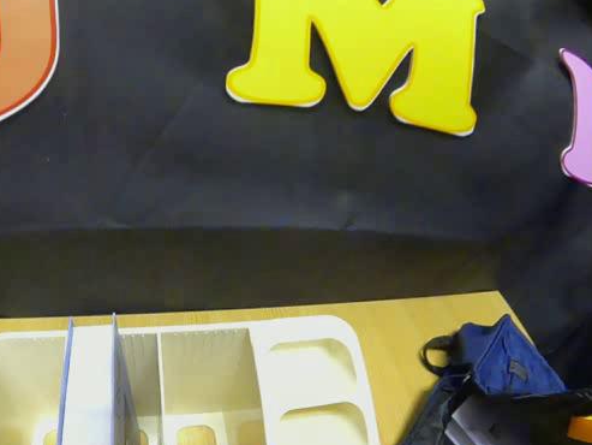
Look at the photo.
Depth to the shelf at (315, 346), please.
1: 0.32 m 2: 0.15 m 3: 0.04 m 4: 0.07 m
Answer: 1
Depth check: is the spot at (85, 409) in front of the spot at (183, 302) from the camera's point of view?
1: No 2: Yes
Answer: 2
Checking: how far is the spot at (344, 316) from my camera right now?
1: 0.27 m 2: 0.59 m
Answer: 2
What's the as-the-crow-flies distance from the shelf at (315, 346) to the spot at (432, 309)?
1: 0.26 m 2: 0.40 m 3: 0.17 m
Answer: 2
